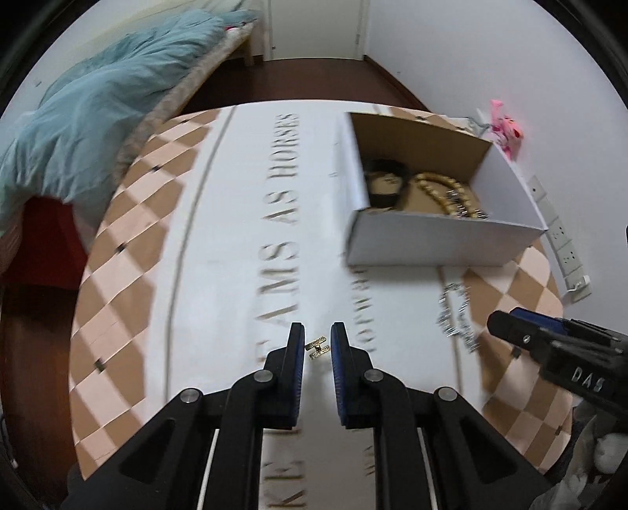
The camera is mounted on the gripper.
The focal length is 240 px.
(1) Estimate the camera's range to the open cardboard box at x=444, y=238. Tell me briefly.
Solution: The depth of the open cardboard box at x=444, y=238 is 5.9 inches.
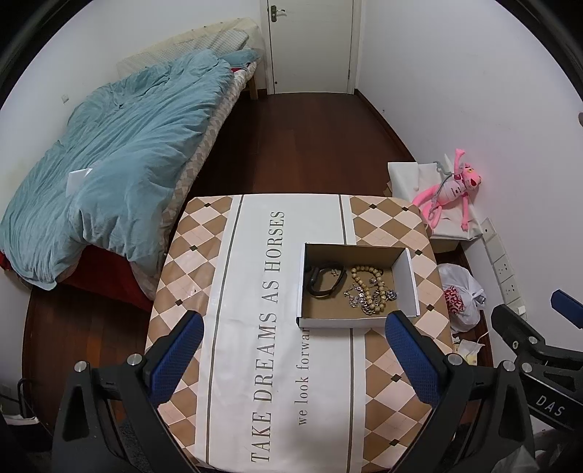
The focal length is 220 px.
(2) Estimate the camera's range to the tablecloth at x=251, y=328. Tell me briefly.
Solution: The depth of the tablecloth at x=251, y=328 is 13.6 inches.
